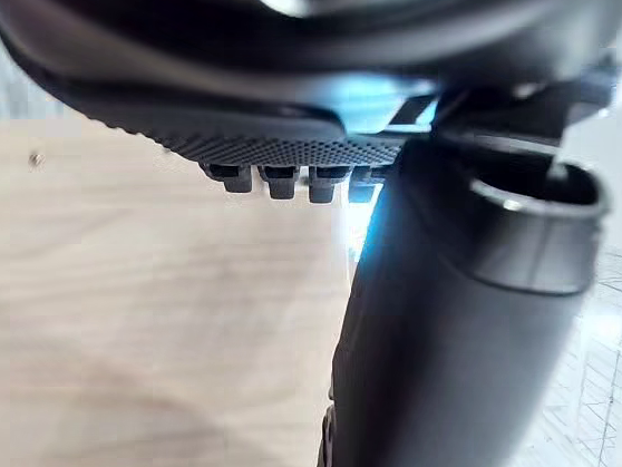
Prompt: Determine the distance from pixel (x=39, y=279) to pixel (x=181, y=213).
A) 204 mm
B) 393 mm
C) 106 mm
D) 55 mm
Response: C) 106 mm

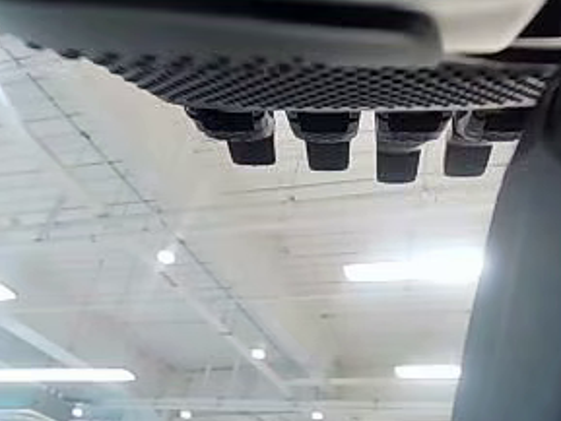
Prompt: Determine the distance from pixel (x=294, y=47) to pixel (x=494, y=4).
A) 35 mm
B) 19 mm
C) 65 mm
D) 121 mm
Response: B) 19 mm

